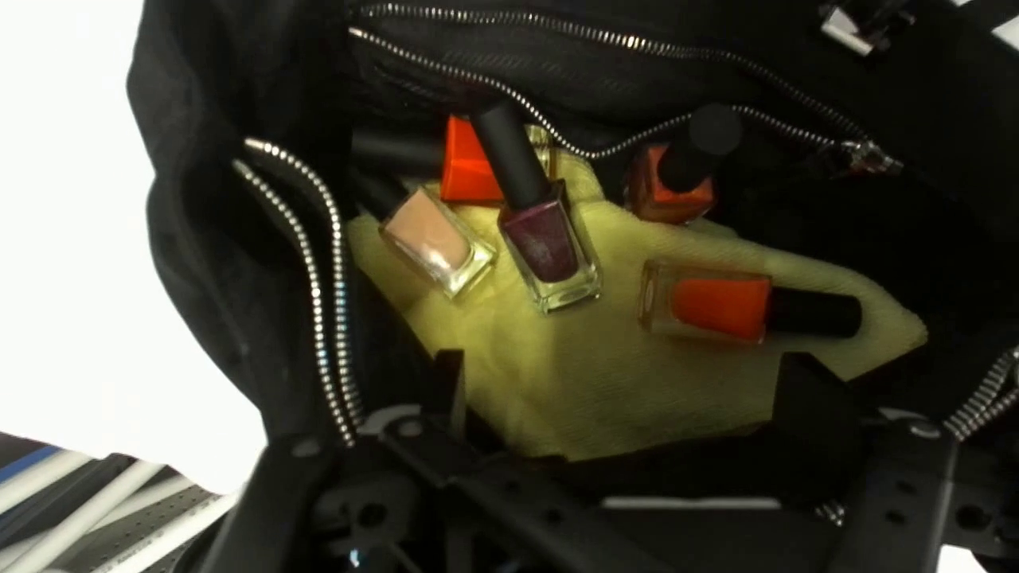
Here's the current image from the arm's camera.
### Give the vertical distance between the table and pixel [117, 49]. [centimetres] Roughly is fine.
Pixel [117, 49] is 0 centimeters above the table.

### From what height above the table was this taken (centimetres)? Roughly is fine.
The camera is 26 centimeters above the table.

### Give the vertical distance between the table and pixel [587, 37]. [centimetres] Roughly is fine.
Relative to the table, the height of pixel [587, 37] is 4 centimeters.

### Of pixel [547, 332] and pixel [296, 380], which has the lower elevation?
The one that's lower is pixel [547, 332].

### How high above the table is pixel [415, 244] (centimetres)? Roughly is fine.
Measured up from the table, pixel [415, 244] is at 4 centimeters.

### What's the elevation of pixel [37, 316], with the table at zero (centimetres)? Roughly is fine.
Pixel [37, 316] is 0 centimeters above the table.

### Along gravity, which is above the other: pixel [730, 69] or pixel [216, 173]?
The one that's higher is pixel [216, 173].

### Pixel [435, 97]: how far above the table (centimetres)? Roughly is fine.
Pixel [435, 97] is 5 centimeters above the table.

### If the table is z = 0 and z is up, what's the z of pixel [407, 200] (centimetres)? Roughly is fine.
Measured up from the table, pixel [407, 200] is at 4 centimeters.

